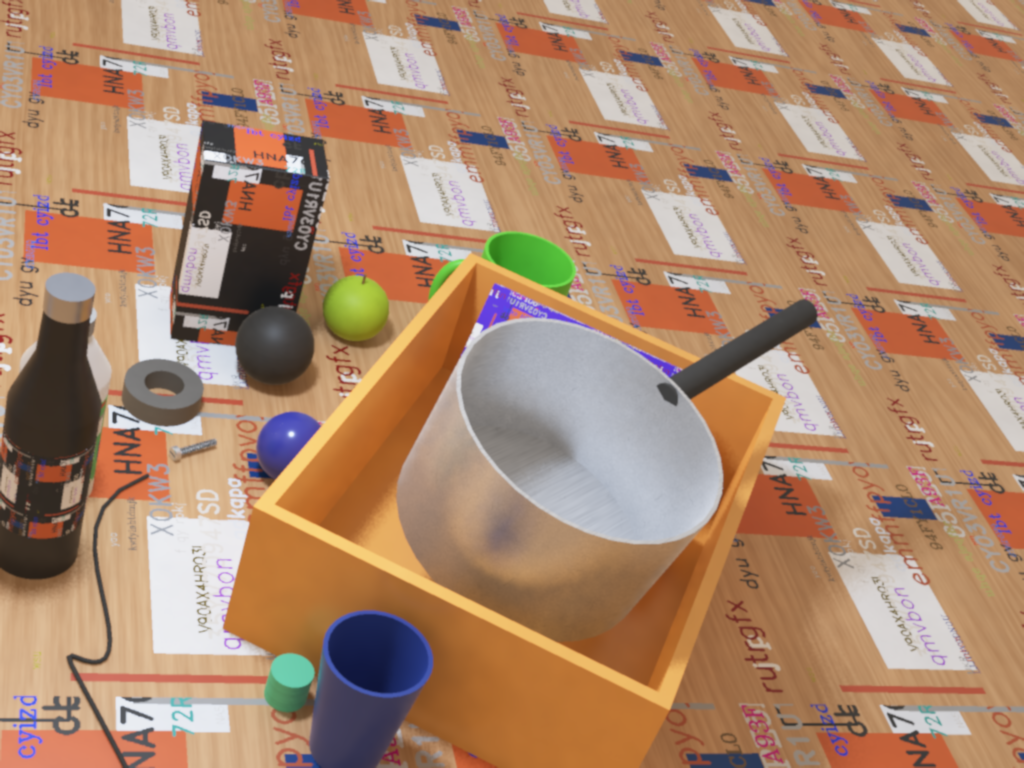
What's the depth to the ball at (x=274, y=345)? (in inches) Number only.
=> 48.5
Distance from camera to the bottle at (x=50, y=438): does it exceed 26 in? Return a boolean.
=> true
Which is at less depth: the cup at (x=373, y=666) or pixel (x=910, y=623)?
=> cup at (x=373, y=666)
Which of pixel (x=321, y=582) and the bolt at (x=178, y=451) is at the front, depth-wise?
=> pixel (x=321, y=582)
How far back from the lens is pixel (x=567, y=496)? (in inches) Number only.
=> 43.9
